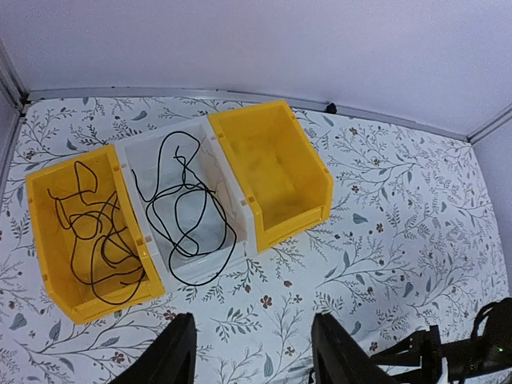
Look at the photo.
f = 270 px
### Which direction, left or right, aligns the end effector with the yellow bin at <285, 182>? Tell me briefly.
Looks like right.

### Which way to the translucent white bin at <138, 151> from the tool tip, left or right? Tell me briefly.
Should be left.

### How far is the yellow bin at <285, 182> in front of your fingers, counting only the direction they point? Tell me briefly.
32 cm or so.

